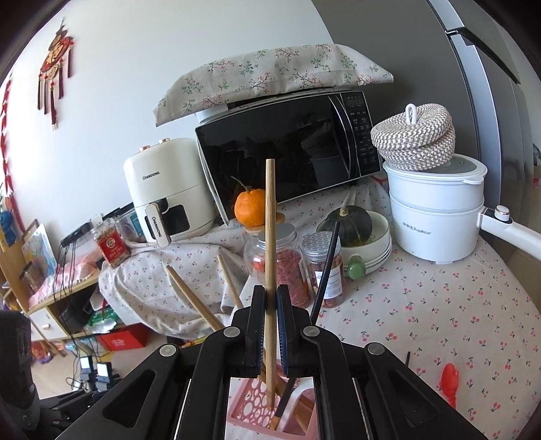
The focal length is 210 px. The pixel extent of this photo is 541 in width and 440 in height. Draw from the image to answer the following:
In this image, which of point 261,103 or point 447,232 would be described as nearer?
point 447,232

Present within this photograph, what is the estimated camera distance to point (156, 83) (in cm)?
55.8

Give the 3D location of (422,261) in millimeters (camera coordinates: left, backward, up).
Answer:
(-305, -340, -47)

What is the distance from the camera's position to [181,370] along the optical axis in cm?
6.3

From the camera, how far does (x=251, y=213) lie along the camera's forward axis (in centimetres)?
37.6

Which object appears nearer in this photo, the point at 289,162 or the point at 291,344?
the point at 291,344

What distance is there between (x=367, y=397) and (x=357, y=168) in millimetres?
550

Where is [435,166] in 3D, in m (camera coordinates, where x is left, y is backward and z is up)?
(-0.269, -0.249, 0.118)

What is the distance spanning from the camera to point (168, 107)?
0.325 m

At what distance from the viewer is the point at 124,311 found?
0.535 meters

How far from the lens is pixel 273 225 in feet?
0.418

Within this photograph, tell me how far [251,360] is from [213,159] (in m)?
0.448

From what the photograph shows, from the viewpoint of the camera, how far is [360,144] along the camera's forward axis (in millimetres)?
476

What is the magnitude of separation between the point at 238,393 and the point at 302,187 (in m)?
0.462

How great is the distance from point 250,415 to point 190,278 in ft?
1.438

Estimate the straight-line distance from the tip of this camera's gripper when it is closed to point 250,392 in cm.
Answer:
11.6

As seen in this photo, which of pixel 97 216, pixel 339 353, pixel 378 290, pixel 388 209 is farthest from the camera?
pixel 97 216

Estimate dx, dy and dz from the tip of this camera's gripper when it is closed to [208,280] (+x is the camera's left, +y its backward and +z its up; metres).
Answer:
(0.177, -0.424, -0.082)

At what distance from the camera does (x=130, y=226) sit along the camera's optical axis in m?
0.587

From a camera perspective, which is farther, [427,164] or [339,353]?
[427,164]

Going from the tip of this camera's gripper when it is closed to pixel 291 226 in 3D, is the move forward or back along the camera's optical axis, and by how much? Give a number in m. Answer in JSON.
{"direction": "forward", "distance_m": 0.180}

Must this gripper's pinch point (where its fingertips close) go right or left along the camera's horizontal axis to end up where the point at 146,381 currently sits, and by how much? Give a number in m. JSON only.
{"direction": "left", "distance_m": 0.045}

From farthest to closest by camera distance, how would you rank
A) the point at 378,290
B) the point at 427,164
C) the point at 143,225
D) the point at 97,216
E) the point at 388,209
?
the point at 97,216
the point at 388,209
the point at 143,225
the point at 378,290
the point at 427,164

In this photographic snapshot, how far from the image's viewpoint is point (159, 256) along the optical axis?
530mm

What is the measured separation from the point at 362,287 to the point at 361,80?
500mm

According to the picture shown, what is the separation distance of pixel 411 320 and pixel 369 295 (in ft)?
0.302

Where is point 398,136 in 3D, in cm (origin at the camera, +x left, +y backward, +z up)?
(-19.2, -24.7, 15.4)
